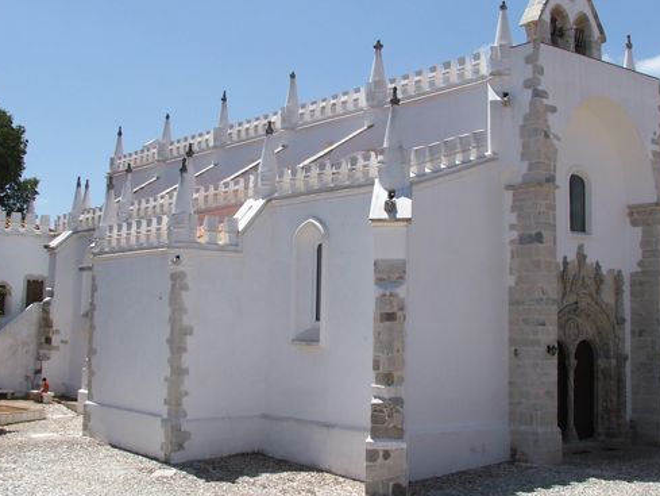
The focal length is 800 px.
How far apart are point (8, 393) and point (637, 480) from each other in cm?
2239

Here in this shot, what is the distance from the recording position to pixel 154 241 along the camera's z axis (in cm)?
2028

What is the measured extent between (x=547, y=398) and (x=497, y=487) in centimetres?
306

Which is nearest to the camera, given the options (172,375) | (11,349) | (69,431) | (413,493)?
(413,493)

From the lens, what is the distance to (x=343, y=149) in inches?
895

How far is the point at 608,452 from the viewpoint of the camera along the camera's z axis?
1993 cm

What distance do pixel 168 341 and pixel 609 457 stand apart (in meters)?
10.9

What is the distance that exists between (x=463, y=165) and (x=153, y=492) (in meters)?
9.66

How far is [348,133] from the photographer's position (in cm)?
2471

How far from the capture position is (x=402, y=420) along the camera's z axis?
15764 mm

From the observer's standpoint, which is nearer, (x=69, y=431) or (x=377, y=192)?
(x=377, y=192)

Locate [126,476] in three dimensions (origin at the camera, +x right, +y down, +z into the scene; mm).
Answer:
(-4399, 4922, 17214)

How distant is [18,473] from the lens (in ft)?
57.0

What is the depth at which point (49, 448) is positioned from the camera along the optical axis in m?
20.3

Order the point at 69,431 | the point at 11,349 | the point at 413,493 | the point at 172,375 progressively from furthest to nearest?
the point at 11,349 → the point at 69,431 → the point at 172,375 → the point at 413,493

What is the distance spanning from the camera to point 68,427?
2365 cm

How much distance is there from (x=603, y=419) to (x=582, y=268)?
163 inches

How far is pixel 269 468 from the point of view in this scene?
59.3 feet

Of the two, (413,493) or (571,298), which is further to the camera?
(571,298)

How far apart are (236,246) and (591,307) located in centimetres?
919

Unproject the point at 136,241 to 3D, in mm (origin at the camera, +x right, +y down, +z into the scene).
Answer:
(-5109, -179, 21117)

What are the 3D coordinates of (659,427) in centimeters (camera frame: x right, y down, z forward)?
(855, 466, 2086)
